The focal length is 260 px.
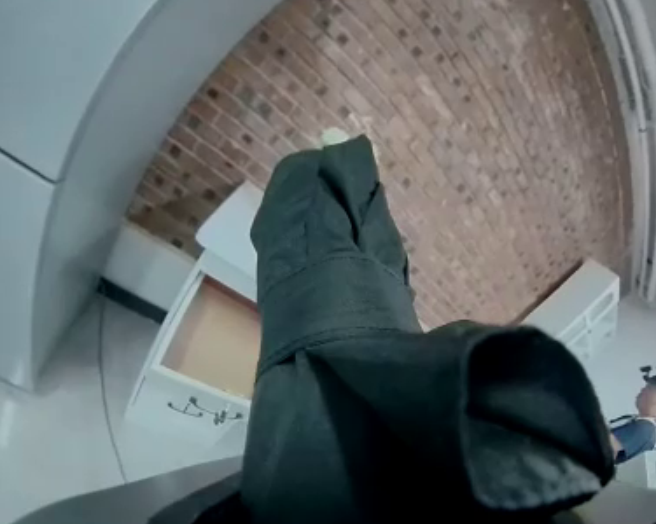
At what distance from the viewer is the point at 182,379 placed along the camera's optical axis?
388mm

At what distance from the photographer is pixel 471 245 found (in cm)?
126.4

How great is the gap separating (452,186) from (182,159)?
1074 millimetres

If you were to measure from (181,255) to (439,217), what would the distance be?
1124 mm

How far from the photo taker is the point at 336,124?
0.95 m

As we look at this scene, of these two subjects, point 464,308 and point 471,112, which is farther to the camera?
point 464,308

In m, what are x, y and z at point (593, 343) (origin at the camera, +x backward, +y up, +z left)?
(-1.485, -0.561, -2.207)

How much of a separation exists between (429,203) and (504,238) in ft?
1.77

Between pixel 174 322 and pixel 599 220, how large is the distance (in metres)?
2.36

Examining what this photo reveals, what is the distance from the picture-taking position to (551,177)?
1143 millimetres

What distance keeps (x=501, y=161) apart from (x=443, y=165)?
1.033 feet

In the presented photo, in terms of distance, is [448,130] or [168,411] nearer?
[168,411]

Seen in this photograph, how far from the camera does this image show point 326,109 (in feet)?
3.02

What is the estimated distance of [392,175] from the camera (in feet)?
3.48

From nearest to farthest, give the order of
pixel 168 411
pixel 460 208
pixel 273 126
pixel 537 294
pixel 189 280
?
1. pixel 189 280
2. pixel 168 411
3. pixel 273 126
4. pixel 460 208
5. pixel 537 294

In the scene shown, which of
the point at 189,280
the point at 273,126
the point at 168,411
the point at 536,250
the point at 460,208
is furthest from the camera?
the point at 536,250

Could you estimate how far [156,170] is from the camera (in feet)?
2.98

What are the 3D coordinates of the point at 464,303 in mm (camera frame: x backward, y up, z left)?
(-1447, -224, -818)

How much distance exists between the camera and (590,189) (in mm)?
1200

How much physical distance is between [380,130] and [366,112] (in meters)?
0.08

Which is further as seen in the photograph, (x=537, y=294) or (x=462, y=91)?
(x=537, y=294)

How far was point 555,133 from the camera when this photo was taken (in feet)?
3.39

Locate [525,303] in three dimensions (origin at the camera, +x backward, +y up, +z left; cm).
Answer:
(-156.1, -23.6, -139.9)
